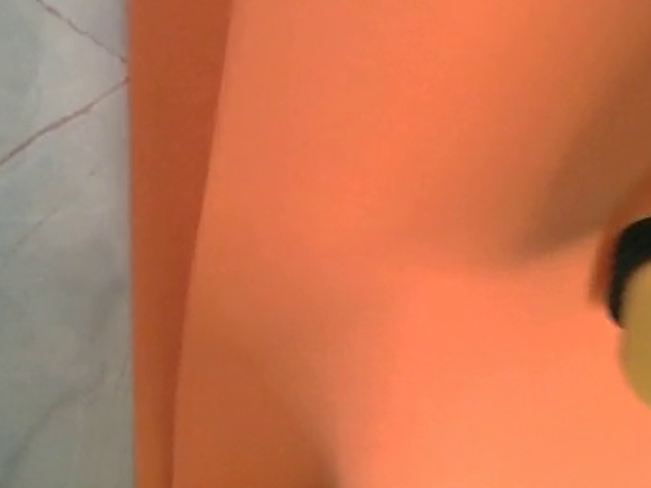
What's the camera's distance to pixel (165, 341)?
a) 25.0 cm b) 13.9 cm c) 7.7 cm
c
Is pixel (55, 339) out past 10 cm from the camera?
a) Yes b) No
b
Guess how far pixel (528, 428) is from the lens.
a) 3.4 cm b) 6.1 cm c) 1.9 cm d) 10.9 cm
d
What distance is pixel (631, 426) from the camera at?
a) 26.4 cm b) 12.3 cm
b
